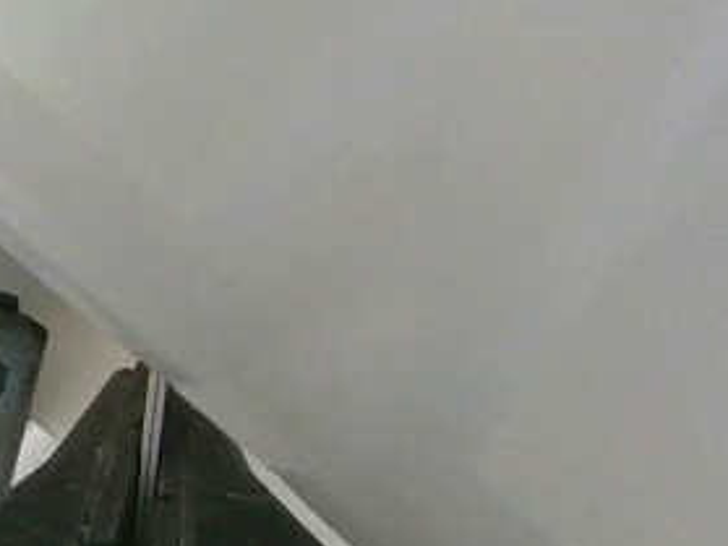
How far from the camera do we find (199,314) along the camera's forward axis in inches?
2.70

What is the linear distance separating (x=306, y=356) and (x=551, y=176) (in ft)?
0.072

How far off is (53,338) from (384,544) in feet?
0.290

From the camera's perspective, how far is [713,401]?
86 millimetres

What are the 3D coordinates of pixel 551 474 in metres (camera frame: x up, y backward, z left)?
(-0.014, -0.081, -0.013)

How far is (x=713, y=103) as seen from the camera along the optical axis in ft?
0.282

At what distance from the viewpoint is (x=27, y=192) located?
0.063 metres

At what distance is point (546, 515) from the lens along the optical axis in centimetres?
8.1

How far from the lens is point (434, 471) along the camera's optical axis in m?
0.077

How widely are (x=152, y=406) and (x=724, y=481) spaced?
59 millimetres

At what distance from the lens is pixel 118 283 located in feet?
0.216

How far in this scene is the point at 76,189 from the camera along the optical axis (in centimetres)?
6.4

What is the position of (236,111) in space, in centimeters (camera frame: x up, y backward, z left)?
(1.1, -7.7, 0.9)

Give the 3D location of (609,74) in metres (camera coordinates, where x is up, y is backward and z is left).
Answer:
(0.014, -0.083, -0.017)

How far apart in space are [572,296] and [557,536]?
0.016 meters

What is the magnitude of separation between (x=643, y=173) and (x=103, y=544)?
0.048 m

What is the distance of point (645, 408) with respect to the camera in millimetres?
84
